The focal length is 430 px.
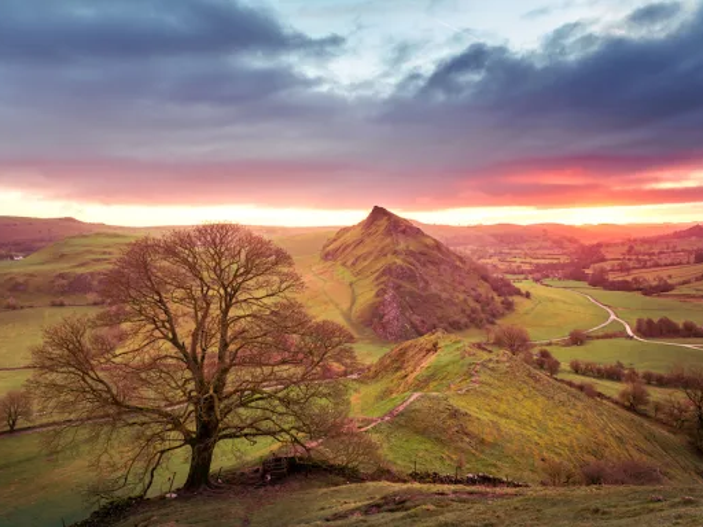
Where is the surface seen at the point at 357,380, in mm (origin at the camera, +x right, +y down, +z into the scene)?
(915, 18789, 69017)

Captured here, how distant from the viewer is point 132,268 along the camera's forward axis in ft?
92.4

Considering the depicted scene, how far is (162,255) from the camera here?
30.1 m

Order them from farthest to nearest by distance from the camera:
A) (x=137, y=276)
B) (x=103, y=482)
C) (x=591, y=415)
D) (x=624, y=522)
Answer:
(x=591, y=415) > (x=103, y=482) > (x=137, y=276) > (x=624, y=522)

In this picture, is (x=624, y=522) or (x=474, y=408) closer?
(x=624, y=522)

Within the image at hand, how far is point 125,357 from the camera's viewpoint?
31396mm

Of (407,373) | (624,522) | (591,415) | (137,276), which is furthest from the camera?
(407,373)

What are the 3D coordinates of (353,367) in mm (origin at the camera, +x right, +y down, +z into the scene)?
(116, 7436, 30908)

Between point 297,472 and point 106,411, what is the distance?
46.0 feet

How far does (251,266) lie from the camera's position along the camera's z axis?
30687 mm

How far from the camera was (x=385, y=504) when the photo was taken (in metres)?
23.0

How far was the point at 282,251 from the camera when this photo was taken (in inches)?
1289

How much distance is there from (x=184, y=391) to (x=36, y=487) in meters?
32.9

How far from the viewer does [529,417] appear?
152ft

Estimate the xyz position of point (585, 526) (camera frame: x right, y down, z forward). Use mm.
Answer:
(8424, 9501, 15805)

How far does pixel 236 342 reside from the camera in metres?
31.6

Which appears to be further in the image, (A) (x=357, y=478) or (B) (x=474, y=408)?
(B) (x=474, y=408)

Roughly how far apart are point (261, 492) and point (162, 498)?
22.7 ft

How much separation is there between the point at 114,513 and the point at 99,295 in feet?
48.4

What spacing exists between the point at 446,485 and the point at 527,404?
25.1 metres

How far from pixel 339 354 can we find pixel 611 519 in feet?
60.0

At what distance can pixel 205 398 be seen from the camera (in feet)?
96.9

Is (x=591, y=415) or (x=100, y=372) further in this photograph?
(x=591, y=415)
